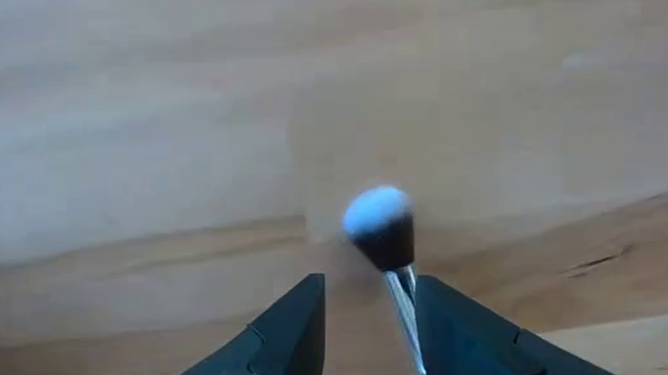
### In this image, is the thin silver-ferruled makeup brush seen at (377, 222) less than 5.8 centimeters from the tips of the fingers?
Yes.

